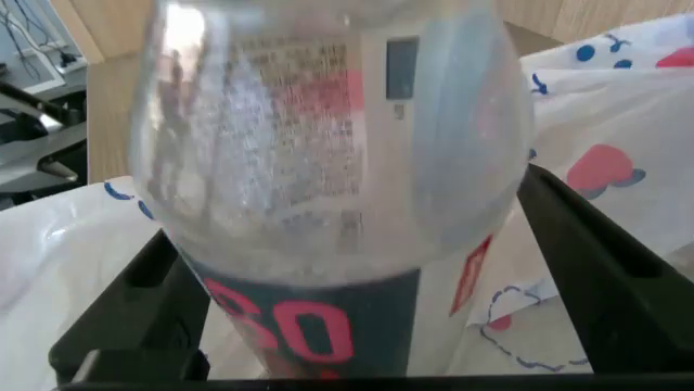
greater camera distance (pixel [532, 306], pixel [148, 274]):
pixel [532, 306]
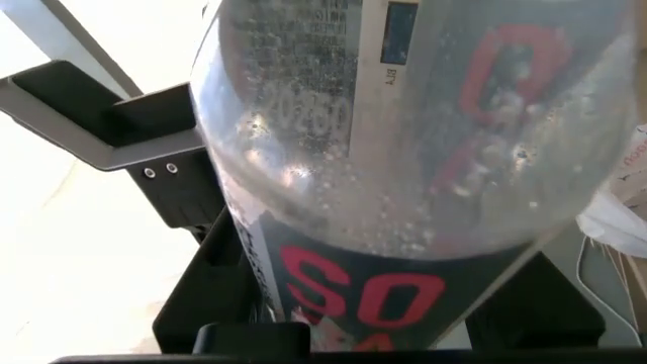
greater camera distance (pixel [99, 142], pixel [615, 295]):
pixel [615, 295]
